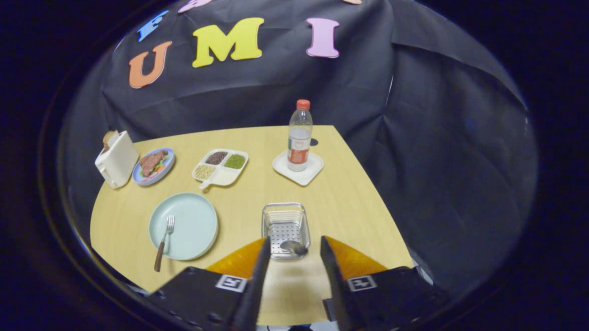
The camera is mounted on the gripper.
Looking through the camera, pixel (363, 91) is about 69.0cm away.
As for pixel (282, 110) and pixel (303, 267), the farther away is pixel (282, 110).
Comparing how far pixel (309, 166) and pixel (342, 258) are from the camera, the nearer is pixel (342, 258).
